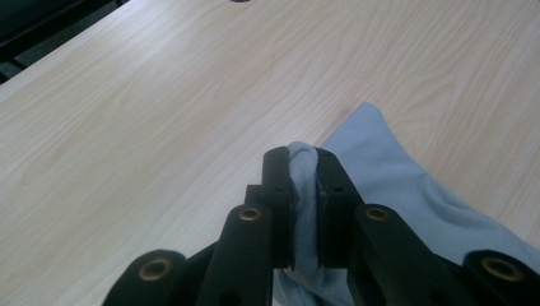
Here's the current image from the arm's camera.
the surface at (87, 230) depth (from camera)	24 centimeters.
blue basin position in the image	Not in this picture.
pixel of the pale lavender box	Not in frame.
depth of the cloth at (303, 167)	10 centimeters.
